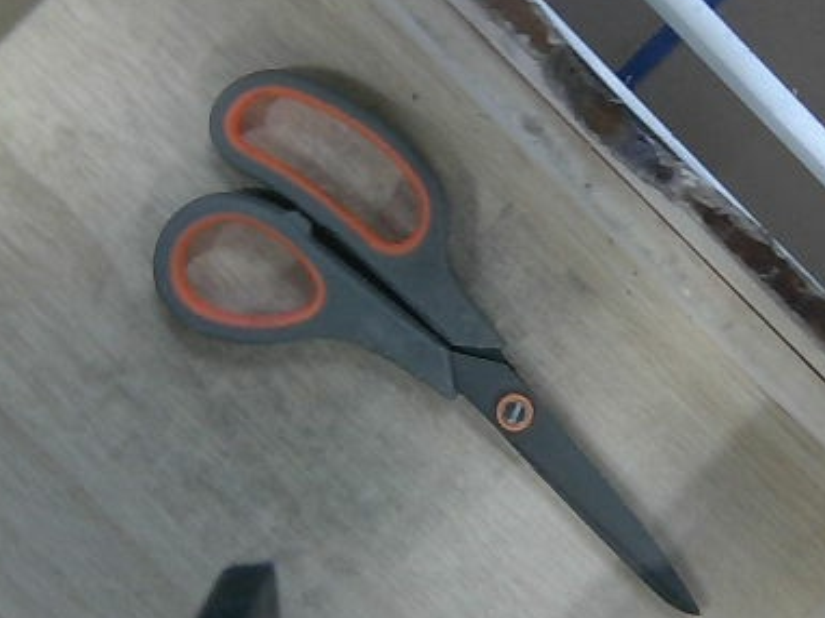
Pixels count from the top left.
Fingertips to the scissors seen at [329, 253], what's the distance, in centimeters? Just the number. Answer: 13.8
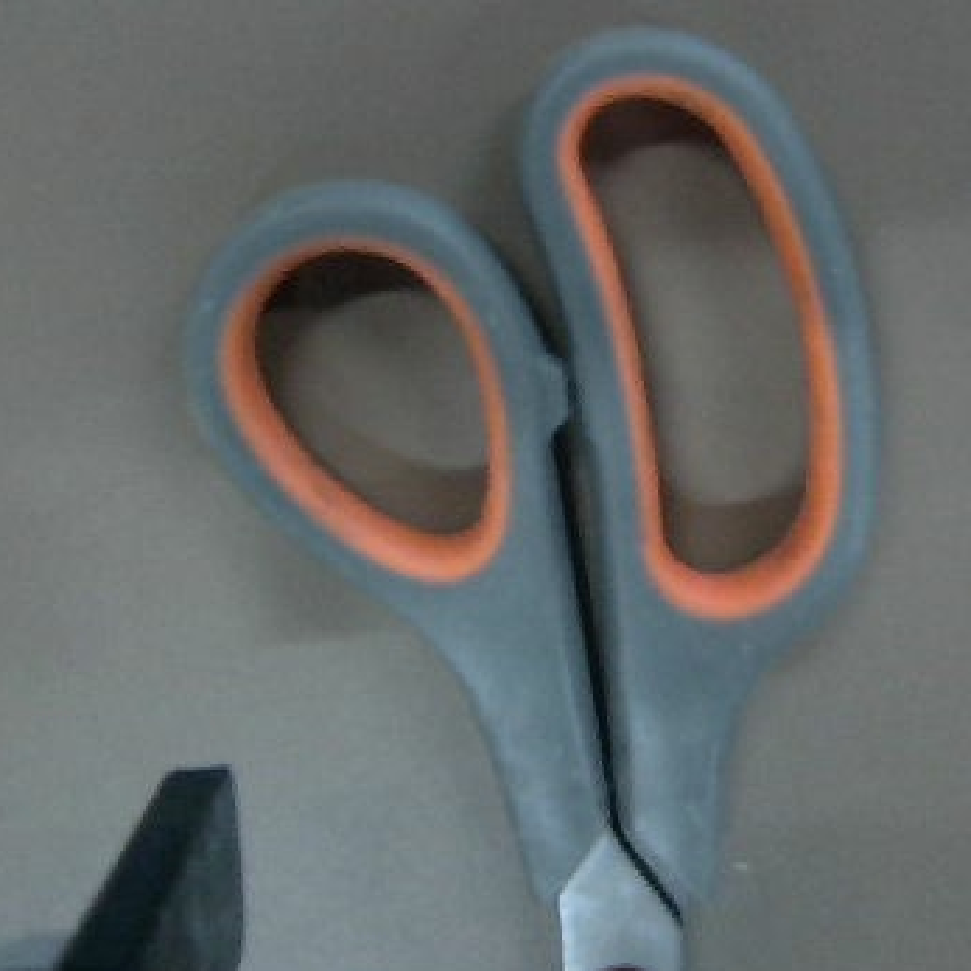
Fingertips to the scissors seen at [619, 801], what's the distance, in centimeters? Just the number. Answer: 0.2
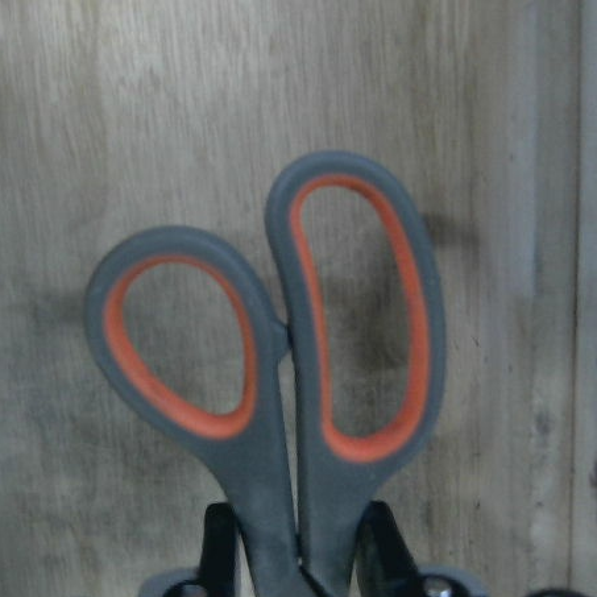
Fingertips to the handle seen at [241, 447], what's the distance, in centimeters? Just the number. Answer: 4.1
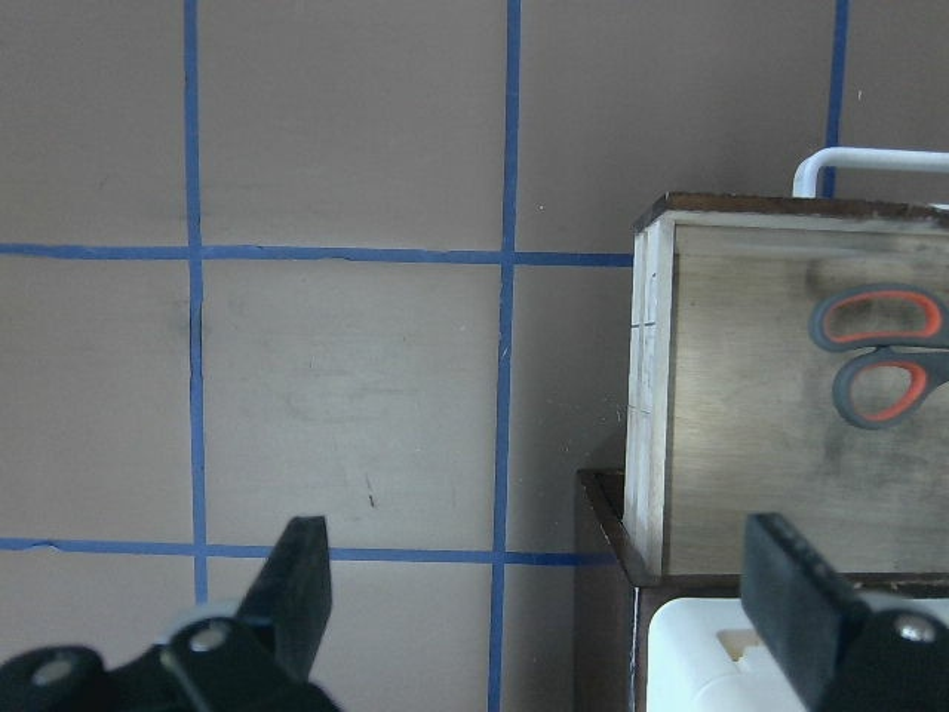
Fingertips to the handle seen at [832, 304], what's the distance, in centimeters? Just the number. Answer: 32.8
